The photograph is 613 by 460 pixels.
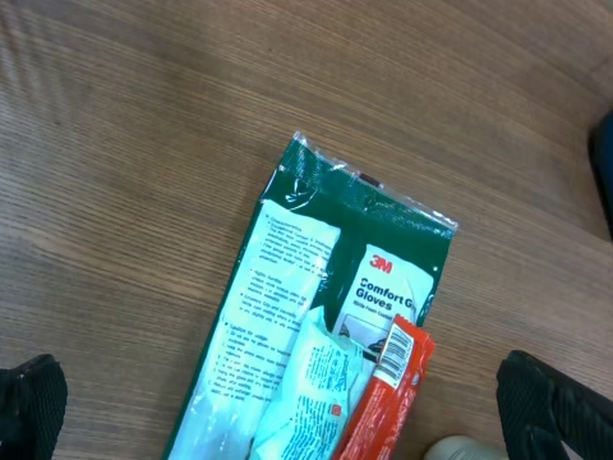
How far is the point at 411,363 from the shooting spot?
0.233m

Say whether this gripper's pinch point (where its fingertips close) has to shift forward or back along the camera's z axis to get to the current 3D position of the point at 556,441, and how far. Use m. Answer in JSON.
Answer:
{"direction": "back", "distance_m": 0.019}

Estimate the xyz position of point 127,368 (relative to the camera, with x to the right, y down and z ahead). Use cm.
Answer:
(-9.8, 7.6, 22.1)

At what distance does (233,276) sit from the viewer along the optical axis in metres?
0.239

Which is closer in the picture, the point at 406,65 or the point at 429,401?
the point at 429,401

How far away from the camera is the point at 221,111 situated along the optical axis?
0.260 metres

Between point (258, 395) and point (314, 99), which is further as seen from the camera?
point (314, 99)

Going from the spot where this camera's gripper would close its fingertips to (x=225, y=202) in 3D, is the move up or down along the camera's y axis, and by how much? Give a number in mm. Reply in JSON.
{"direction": "up", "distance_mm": 51}

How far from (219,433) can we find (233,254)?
0.100m

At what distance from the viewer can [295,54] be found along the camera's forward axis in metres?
0.286

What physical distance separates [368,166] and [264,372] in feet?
0.511

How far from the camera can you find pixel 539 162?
36.2 cm

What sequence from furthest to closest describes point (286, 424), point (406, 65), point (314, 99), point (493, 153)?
point (493, 153)
point (406, 65)
point (314, 99)
point (286, 424)

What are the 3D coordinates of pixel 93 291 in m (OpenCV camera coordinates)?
(-0.116, 0.034, 0.219)

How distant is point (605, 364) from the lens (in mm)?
361

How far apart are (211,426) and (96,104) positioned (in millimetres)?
192

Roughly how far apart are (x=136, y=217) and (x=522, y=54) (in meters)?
0.350

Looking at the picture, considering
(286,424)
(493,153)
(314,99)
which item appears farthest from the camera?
(493,153)

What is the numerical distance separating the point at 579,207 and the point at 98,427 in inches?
15.85

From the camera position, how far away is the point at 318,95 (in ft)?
0.947

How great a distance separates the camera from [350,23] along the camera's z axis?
30.7 centimetres

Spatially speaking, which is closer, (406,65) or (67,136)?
(67,136)

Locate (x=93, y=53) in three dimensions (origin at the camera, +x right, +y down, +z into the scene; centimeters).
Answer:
(-12.5, -10.4, 23.5)

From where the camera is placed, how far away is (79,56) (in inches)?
9.12

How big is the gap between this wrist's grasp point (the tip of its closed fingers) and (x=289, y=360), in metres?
0.137

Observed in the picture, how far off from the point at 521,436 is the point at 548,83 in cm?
38.0

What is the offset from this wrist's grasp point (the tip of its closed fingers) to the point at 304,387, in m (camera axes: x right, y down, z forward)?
(0.005, 0.049, 0.123)
